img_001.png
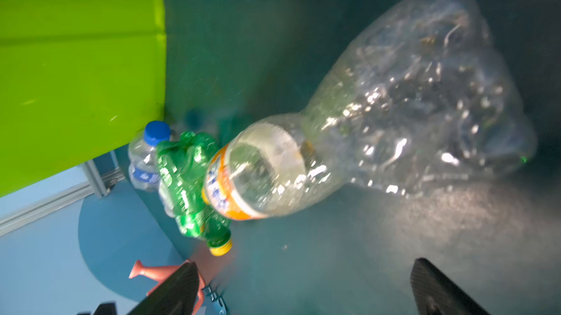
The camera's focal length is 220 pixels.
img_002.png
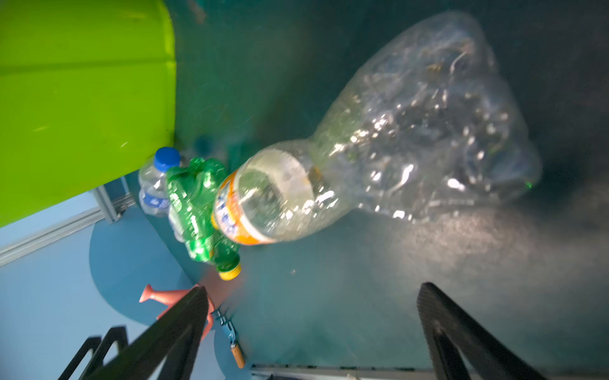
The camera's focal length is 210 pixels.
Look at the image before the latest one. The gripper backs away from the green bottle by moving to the right.
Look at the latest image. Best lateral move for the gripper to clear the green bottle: right.
